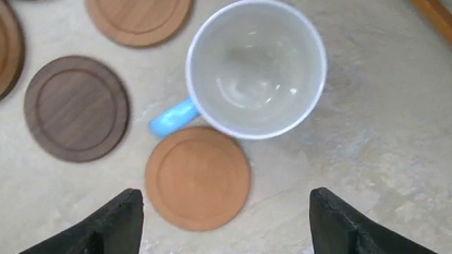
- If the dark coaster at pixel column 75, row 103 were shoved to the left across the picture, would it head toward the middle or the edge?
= the edge
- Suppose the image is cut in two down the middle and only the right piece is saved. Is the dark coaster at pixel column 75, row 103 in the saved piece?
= no
